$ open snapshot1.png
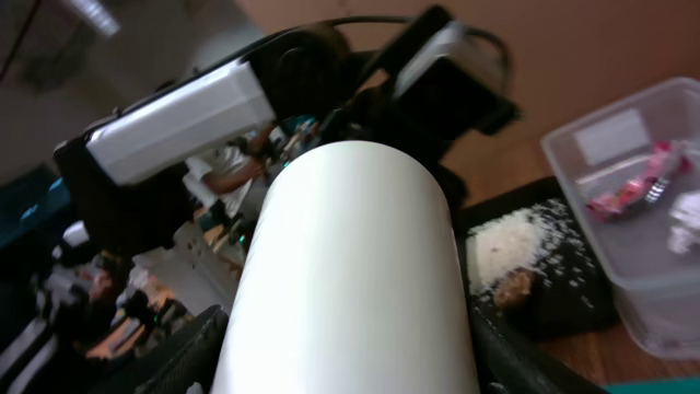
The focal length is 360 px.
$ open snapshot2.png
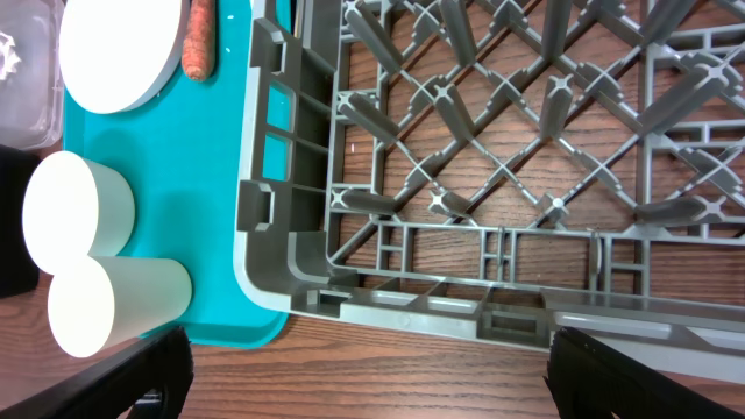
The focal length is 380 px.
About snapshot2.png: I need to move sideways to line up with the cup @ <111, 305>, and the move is 189mm to the left.
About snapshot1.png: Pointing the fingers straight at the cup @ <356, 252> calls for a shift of 2mm to the right and 25mm up.
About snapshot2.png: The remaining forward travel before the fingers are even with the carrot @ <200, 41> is 295mm.
